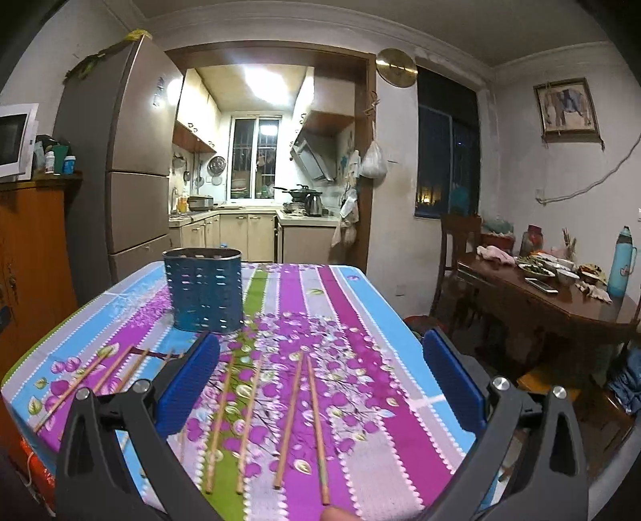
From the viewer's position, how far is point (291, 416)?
24.8cm

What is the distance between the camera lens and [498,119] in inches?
63.36

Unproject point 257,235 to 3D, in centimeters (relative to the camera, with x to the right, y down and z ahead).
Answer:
(-86.2, -40.5, 318.1)

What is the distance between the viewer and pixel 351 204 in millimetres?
1670

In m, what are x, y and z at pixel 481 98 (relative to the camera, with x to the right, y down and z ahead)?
(1.576, -1.652, 1.619)

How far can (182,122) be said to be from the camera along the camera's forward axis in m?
1.669

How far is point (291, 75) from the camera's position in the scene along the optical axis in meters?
2.037

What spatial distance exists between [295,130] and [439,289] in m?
2.274

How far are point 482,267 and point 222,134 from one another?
3.693 meters

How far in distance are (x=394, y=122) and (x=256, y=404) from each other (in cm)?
180.1

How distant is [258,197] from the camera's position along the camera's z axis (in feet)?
11.821

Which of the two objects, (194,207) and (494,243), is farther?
(194,207)

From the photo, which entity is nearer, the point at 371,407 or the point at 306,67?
the point at 371,407

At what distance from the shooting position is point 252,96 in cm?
257.2

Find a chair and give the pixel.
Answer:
[457,257]

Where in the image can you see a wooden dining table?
[561, 297]

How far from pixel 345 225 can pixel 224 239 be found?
2.035m

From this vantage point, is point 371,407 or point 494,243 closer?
point 371,407

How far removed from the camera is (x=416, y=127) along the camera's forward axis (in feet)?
5.023
